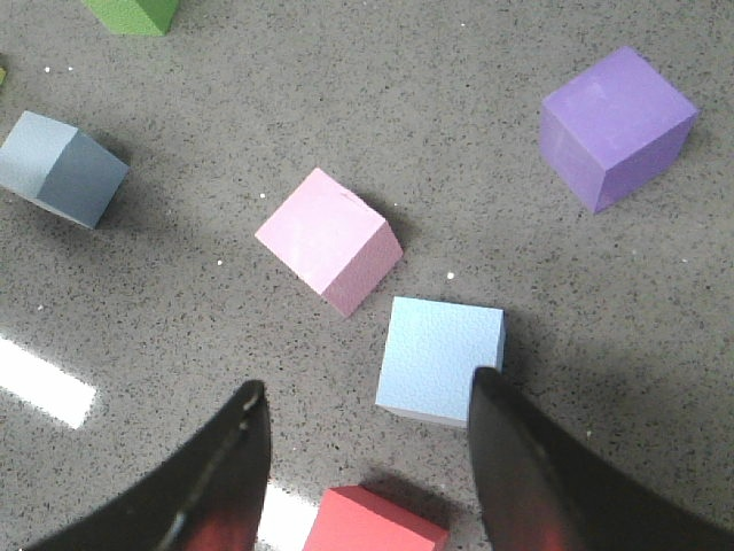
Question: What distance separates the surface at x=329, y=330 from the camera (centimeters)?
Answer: roughly 38.3cm

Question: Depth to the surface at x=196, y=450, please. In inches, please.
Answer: roughly 3.4in

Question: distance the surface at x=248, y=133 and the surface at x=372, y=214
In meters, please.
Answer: roughly 0.174m

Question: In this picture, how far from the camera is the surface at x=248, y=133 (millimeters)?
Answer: roughly 458mm

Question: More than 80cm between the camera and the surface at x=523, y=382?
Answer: no

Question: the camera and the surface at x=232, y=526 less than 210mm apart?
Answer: yes

